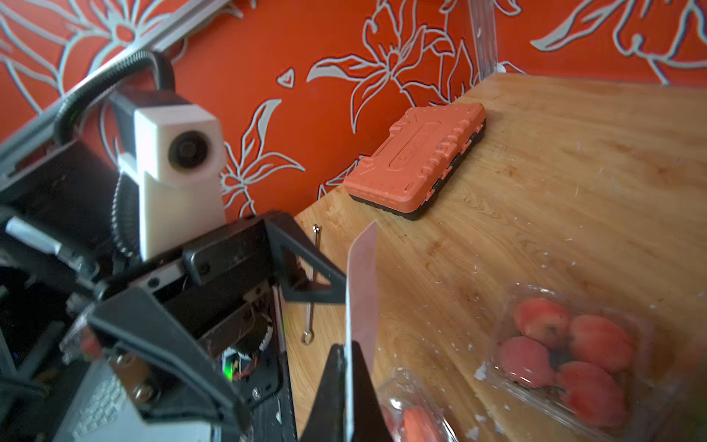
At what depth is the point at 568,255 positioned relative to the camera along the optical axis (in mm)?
296

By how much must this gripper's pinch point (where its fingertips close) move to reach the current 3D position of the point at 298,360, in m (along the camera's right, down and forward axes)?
(-0.072, 0.154, 0.281)

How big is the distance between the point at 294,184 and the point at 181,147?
0.543 meters

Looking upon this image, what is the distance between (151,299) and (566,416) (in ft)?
0.987

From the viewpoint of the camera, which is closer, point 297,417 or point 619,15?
point 297,417

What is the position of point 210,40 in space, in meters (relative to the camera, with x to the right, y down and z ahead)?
(-0.265, -0.319, 0.483)

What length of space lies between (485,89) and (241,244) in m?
0.691

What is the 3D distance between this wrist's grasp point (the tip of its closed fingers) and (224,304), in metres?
0.103

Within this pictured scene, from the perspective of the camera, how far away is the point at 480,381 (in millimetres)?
260

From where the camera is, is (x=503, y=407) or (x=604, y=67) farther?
(x=604, y=67)

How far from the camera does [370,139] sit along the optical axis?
0.690m

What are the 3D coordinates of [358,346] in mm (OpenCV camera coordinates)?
(5, 44, 89)

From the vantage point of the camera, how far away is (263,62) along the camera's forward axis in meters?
0.528

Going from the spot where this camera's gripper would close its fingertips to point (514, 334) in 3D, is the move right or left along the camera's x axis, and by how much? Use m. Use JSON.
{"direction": "right", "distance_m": 0.169}

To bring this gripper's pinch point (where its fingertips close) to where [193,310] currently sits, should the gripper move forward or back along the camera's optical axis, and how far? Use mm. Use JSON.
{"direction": "forward", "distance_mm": 55}

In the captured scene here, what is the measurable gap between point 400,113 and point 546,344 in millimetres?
593

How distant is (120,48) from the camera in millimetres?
444

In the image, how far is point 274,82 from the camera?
55.1 centimetres

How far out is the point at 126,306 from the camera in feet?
0.375

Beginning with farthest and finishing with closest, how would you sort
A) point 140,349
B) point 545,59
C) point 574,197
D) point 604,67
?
1. point 545,59
2. point 604,67
3. point 574,197
4. point 140,349

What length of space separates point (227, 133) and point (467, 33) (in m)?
0.646

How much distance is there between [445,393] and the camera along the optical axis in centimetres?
26.7

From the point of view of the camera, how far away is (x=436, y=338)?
306 millimetres

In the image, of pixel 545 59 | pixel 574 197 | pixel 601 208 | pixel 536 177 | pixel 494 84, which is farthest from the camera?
pixel 494 84

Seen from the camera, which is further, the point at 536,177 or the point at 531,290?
the point at 536,177

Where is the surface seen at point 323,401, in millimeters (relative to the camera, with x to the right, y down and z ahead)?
(-6, 47, 68)

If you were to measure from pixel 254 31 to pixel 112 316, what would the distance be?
556 mm
